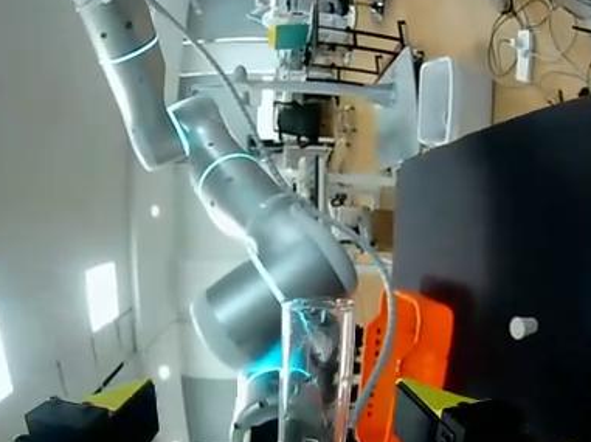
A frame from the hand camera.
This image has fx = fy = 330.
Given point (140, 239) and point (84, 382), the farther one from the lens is point (140, 239).
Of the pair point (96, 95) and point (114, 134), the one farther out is point (114, 134).
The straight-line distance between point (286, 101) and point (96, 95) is 8.1 feet.
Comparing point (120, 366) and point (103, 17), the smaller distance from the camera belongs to point (103, 17).
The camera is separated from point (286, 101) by 14.1 feet.
